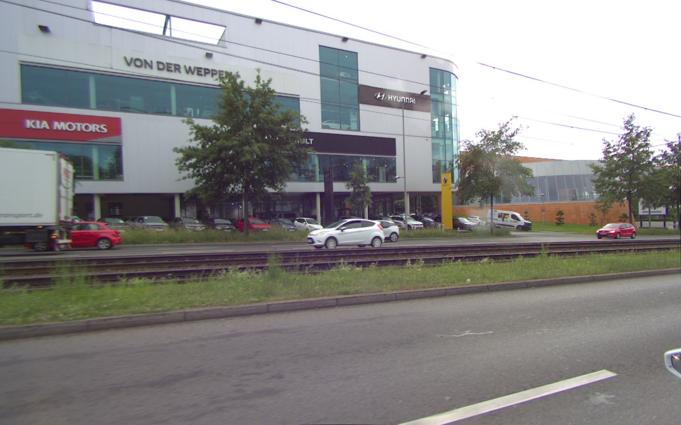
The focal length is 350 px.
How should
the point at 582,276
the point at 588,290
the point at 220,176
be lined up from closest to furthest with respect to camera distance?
the point at 588,290
the point at 582,276
the point at 220,176

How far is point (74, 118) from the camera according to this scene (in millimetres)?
27863

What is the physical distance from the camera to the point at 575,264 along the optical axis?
30.9 feet

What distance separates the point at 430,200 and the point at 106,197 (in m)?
55.0

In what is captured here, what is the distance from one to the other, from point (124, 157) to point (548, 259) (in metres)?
31.8

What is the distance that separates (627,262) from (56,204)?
20.0m

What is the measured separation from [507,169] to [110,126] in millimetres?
37135

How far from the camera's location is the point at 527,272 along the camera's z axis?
8.05m

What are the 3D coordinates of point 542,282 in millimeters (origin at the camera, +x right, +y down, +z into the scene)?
(4325, 1410, 7560)

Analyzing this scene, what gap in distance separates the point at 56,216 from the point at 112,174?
57.1 ft

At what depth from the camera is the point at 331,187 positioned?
38192mm

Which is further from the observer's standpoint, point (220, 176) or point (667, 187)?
point (667, 187)

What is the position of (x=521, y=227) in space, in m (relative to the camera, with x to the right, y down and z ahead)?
(23.09, 1.55, 45.27)

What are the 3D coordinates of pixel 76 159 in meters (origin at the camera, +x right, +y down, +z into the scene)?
(-11.01, -2.22, 14.40)

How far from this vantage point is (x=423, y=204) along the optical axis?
234ft

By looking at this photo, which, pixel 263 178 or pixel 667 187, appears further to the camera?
pixel 667 187

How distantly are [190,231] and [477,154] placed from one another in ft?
86.6

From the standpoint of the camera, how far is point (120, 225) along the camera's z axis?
18.2m

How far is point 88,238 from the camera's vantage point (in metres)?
17.4

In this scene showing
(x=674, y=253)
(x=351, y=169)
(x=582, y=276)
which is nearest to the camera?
(x=582, y=276)

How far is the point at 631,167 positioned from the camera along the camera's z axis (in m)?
43.0

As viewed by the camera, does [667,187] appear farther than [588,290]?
Yes

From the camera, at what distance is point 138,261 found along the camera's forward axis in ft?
33.0
